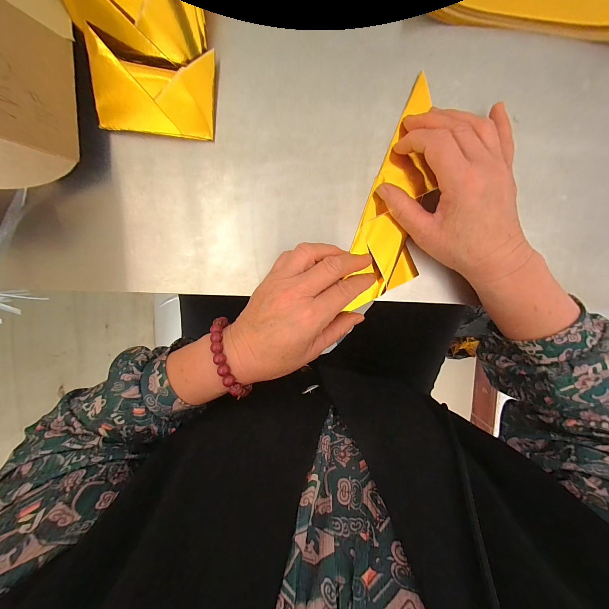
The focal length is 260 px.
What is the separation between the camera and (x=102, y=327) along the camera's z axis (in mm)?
716

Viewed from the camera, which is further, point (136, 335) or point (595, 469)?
point (136, 335)

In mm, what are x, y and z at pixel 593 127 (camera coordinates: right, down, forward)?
(282, -173, 254)

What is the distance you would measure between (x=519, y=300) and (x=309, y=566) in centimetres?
24.2

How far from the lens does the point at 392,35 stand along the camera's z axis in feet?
0.795

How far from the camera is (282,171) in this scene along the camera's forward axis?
0.251 m

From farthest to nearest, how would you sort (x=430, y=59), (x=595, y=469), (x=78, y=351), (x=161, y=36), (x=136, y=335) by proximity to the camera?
(x=136, y=335) → (x=78, y=351) → (x=430, y=59) → (x=161, y=36) → (x=595, y=469)

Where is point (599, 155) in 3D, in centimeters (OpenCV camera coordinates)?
(29.1, -14.7, 25.7)

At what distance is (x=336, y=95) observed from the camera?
0.246m

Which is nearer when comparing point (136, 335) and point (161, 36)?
point (161, 36)

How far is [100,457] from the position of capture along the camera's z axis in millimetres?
212

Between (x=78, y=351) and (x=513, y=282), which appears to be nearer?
(x=513, y=282)

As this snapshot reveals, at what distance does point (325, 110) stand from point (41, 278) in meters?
0.611

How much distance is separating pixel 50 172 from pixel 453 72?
0.374m

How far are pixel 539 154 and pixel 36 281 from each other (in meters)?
0.794

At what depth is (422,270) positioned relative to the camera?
262mm

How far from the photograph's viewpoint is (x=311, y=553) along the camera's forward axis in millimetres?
152

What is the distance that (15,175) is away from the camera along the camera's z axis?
0.215 metres

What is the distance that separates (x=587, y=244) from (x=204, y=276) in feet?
1.267

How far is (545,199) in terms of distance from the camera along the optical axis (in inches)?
10.20

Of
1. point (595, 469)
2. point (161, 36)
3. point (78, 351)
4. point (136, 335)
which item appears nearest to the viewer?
point (595, 469)

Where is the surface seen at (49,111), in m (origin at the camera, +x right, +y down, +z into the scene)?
(-0.201, -0.152, 0.205)

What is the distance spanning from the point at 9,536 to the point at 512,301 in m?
0.377
